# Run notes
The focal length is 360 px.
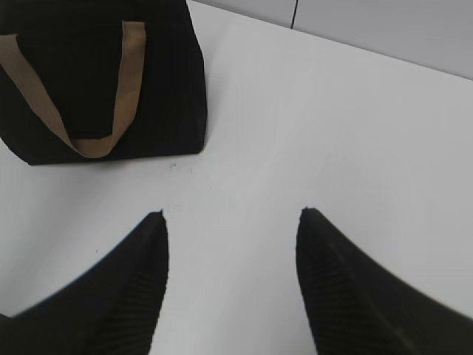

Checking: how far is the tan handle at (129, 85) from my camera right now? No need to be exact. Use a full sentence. The camera sees the tan handle at (129, 85) at a depth of 0.41 m.
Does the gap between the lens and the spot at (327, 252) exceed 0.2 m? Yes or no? no
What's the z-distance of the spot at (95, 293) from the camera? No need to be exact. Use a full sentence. The range from the camera to the spot at (95, 293) is 0.07 m.
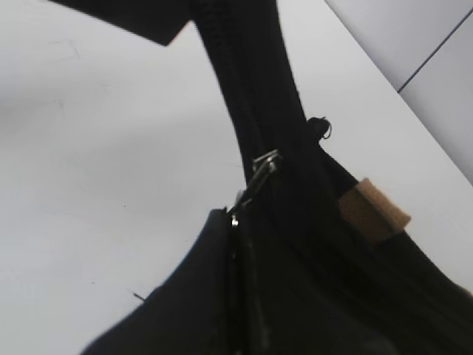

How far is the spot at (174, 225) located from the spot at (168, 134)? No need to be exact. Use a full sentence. The Euclidean distance from the spot at (174, 225) to the spot at (168, 134) measures 0.09 m.
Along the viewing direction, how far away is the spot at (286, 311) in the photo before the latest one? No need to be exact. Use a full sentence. The camera depth at the spot at (286, 311) in the photo before the latest one is 0.43 m.
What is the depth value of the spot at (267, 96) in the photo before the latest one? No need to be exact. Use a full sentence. Measured from the camera, the spot at (267, 96) in the photo before the latest one is 0.56 m away.
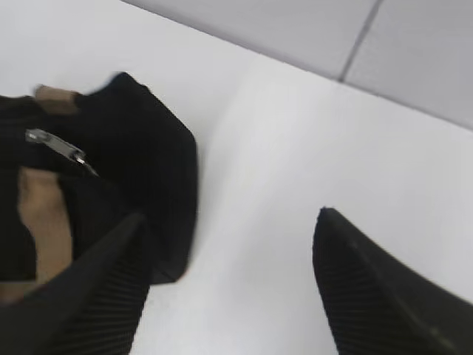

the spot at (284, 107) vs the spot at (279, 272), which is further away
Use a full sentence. Of the spot at (284, 107) and the spot at (279, 272), the one farther from the camera is the spot at (284, 107).
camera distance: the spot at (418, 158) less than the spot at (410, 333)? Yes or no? no
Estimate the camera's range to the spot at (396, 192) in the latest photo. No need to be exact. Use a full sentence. The distance between the lens and the spot at (396, 192) in the latest photo is 0.38 m.
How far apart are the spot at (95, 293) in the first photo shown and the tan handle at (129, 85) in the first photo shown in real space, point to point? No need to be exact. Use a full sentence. The 3D distance between the spot at (95, 293) in the first photo shown and the tan handle at (129, 85) in the first photo shown comes to 0.37 m.
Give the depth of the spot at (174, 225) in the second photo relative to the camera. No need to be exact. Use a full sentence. The camera is separated from the spot at (174, 225) in the second photo by 0.32 m.
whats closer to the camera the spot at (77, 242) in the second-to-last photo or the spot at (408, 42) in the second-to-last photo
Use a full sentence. Of the spot at (77, 242) in the second-to-last photo and the spot at (408, 42) in the second-to-last photo, the lower depth value goes to the spot at (77, 242) in the second-to-last photo.
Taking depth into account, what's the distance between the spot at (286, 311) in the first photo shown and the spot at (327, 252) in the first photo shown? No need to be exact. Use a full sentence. distance from the spot at (286, 311) in the first photo shown to the spot at (327, 252) in the first photo shown is roughly 0.37 m
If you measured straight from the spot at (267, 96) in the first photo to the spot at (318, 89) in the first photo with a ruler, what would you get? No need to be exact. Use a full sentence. The spot at (267, 96) in the first photo and the spot at (318, 89) in the first photo sit about 0.08 m from each other.
